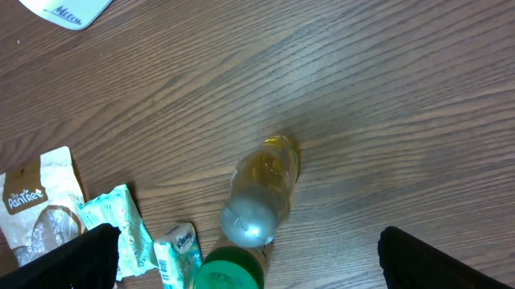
With left and right reversed by mistake, which of the bottle at column 233, row 269 or the white barcode scanner would be picked as 'the one on the right'?
the white barcode scanner
If a card slides sideways across the lens and the teal packet at column 175, row 246 is still visible after the white barcode scanner is hidden, which side did the card come from, left or right?
left
